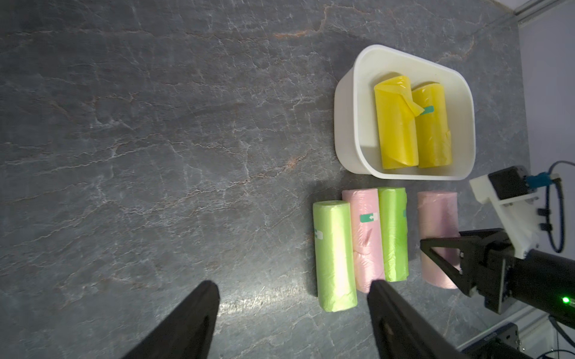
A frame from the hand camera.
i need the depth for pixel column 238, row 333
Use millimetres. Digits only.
246
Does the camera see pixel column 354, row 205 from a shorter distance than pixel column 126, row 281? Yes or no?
No.
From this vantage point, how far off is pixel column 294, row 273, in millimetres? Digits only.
275
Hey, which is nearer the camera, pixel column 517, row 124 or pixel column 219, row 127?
pixel column 219, row 127
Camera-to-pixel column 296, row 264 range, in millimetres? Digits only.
277
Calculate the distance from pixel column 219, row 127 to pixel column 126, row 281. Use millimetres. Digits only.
183
